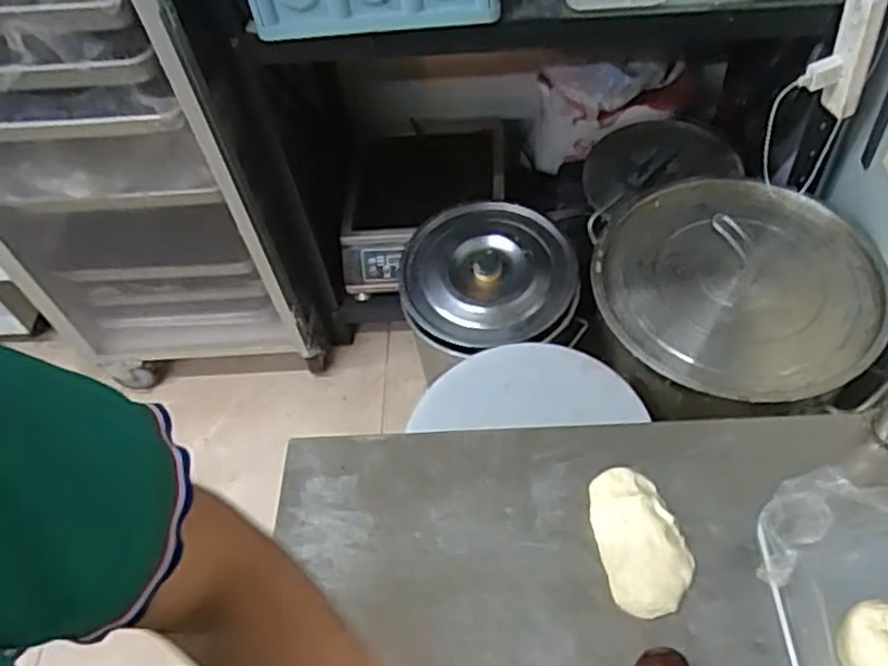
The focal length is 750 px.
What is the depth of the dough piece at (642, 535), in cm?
57.3
